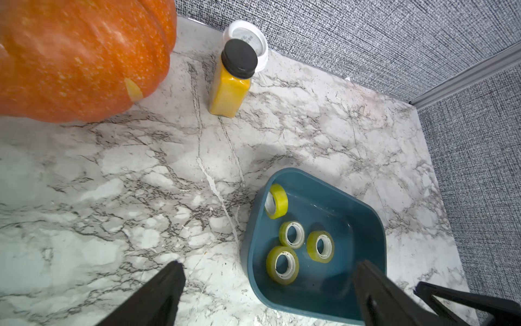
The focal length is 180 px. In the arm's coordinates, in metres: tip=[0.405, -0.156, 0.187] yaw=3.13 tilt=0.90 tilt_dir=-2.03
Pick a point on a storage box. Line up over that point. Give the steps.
Storage box: at (342, 210)
Where the gripper would land: (203, 245)
Offset right in the image: about 0.239 m
Offset up in the image: about 0.051 m
Image right, in the arm's axes = (cos(yaw), sin(yaw)) = (cos(3.13), sin(3.13)) = (-1.000, 0.012)
Image up, in the arm's axes = (-sin(yaw), cos(yaw)) = (-0.012, -1.000)
Move = offset right * image right + offset up * image up = 0.239 * (-1.000, 0.012) + 0.051 * (-0.012, -1.000) = (-0.240, -0.048) m
New position = tip + move = (0.405, -0.156) + (-0.240, -0.048) = (0.165, -0.204) m
Distance to move = sqrt((-0.240)^2 + (-0.048)^2) = 0.245 m
Lined up to begin with (within 0.02 m)? 0.245 >= 0.02, so no
